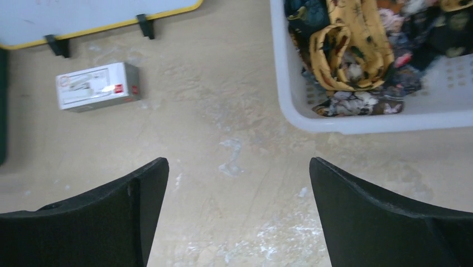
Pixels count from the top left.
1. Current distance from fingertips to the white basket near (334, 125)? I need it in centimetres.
14.4 centimetres.
